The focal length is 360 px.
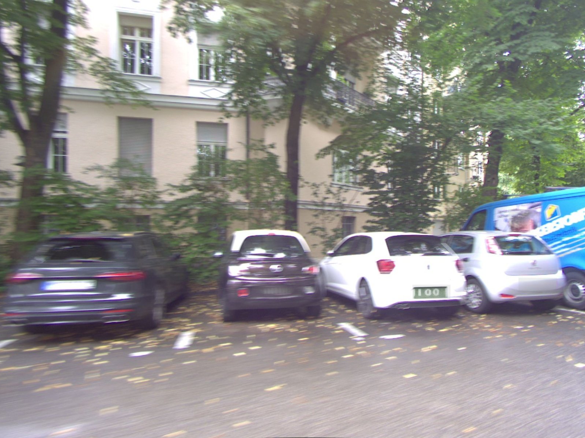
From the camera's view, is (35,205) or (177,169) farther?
(177,169)

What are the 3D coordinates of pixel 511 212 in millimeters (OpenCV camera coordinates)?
(5170, -137, 8282)

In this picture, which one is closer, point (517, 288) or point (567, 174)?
point (517, 288)

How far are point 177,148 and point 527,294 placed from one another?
13.4 metres

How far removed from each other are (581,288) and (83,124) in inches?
652

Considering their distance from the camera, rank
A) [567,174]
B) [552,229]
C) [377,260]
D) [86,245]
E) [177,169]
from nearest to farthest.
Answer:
[86,245]
[377,260]
[552,229]
[177,169]
[567,174]

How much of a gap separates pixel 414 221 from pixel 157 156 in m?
10.5

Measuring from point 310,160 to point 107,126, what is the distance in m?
8.30

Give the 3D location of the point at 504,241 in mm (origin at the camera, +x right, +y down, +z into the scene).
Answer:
(3750, 387, 6206)

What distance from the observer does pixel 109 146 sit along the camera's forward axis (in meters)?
14.7

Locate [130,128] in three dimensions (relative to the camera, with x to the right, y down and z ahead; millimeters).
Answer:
(-6637, -3582, 15110)

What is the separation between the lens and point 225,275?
18.3 feet

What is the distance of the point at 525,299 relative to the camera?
7129 mm

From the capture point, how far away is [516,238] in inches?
246

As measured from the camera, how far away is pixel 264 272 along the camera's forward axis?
18.3 ft

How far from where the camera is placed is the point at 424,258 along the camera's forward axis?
5.65 m

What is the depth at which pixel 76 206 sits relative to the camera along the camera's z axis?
8799mm

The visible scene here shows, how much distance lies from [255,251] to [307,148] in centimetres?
1025

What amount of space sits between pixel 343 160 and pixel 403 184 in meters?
2.04

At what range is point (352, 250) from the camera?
6554 mm

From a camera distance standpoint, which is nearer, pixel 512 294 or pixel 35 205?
pixel 512 294

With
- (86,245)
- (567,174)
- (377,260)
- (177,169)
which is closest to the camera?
(86,245)

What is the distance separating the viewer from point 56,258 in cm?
453
